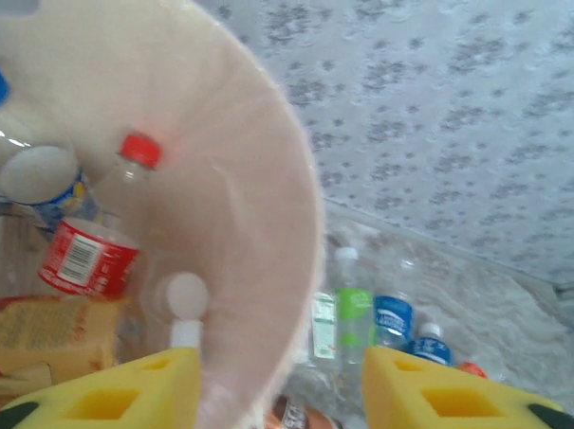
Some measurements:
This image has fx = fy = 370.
If the photo were cut along a vertical line running between the red-labelled bottle seen at 90,251 and the white-capped bottle seen at 184,305, which piece would hold the red-labelled bottle seen at 90,251, the right or left one?
left
If crop_x is updated from the white-capped bottle seen at 184,305's center x to the red-labelled bottle seen at 90,251's center x, does the crop move toward the right or left?
left
